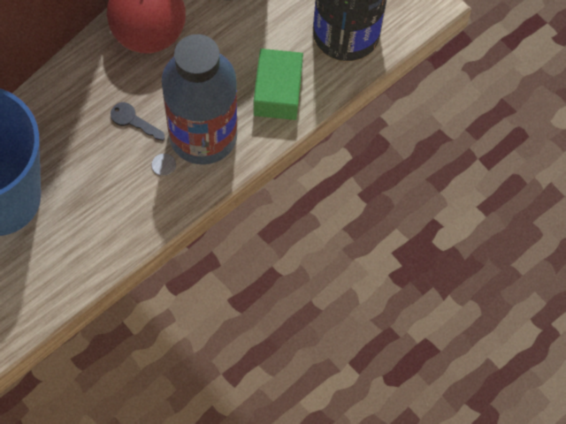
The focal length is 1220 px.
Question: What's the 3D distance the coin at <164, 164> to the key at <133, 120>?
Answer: 4.3 cm.

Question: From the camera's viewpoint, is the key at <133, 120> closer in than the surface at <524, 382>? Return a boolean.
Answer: True

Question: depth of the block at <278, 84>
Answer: 91.4 cm.

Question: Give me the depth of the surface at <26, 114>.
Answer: 82.5 cm.

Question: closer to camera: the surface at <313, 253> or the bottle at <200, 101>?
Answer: The bottle at <200, 101>.

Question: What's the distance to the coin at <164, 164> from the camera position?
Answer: 91.0 cm.

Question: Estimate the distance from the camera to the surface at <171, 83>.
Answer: 83.5 cm.

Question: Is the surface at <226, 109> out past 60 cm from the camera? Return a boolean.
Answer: True

